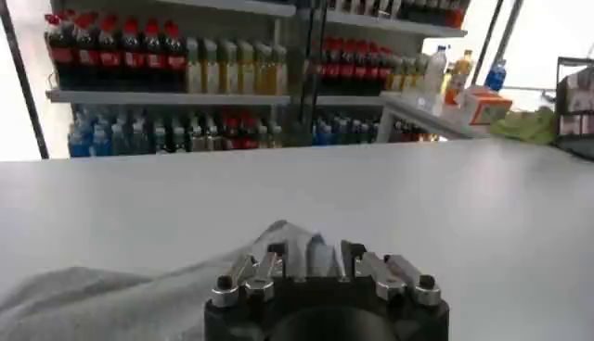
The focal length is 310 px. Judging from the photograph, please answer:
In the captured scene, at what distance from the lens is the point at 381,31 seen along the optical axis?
1767 millimetres

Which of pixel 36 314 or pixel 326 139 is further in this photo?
pixel 326 139

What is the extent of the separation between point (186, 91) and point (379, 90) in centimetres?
93.7

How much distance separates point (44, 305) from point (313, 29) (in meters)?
1.175

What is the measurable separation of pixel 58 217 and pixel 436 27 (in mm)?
1719

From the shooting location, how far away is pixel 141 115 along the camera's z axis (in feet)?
4.295

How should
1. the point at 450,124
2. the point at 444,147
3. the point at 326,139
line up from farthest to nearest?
the point at 326,139 > the point at 450,124 > the point at 444,147

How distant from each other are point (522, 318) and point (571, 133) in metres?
0.827

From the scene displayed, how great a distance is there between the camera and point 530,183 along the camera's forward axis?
620 mm

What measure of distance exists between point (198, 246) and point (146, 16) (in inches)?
53.91

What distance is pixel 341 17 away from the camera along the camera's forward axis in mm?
1317

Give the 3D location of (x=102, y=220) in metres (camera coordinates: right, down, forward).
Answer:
(-0.235, 0.055, 0.367)

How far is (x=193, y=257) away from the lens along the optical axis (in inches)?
12.87

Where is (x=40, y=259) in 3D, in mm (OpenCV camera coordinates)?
(-255, 85, 301)

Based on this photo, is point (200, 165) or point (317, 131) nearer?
point (200, 165)

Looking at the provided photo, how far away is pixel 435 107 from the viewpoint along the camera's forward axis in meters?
1.196

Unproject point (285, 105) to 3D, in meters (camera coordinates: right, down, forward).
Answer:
(-0.056, -0.316, 1.393)

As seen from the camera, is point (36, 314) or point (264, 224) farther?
point (264, 224)

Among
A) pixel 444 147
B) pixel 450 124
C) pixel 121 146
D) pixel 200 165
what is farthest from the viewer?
pixel 121 146

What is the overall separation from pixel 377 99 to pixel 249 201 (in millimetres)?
1262

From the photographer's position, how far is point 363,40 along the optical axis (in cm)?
168.5

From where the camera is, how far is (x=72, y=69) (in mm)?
1058

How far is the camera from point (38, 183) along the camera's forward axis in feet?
1.380
